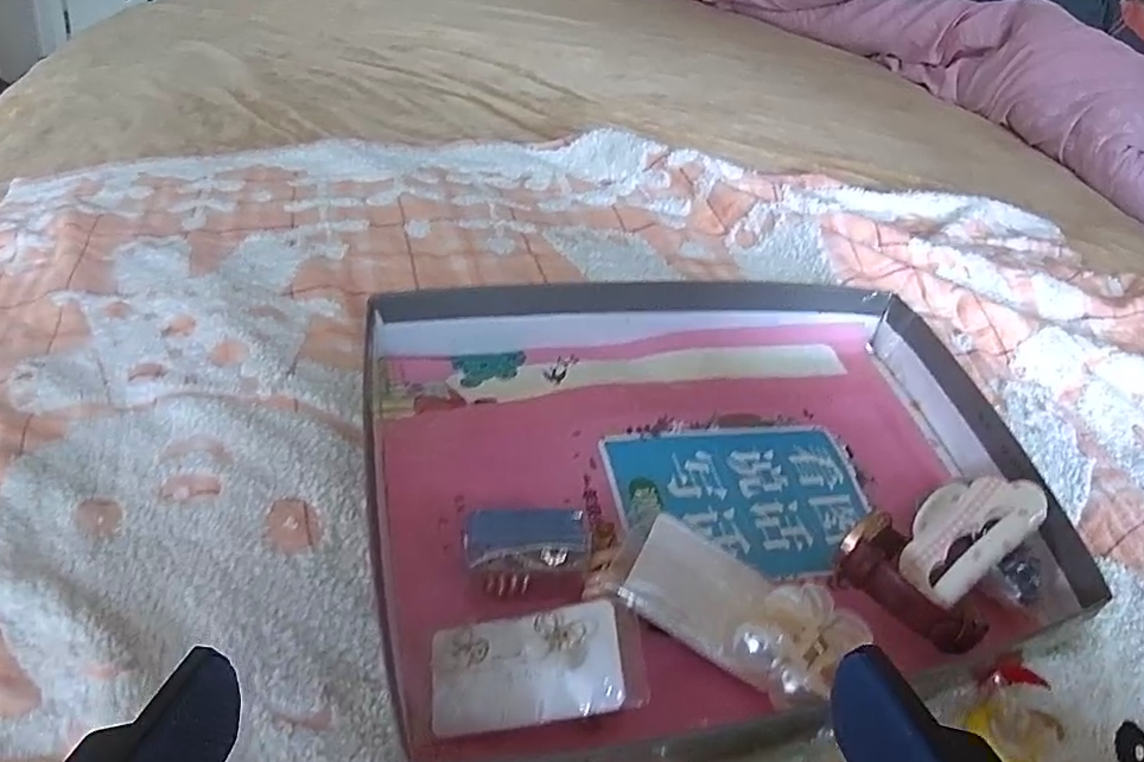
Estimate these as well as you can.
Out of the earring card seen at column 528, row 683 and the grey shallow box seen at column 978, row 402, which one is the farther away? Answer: the grey shallow box
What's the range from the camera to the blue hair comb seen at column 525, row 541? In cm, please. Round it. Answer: 25cm
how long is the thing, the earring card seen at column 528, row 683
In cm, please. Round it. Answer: 7cm
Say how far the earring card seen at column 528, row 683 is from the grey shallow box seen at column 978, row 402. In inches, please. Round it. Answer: 11in
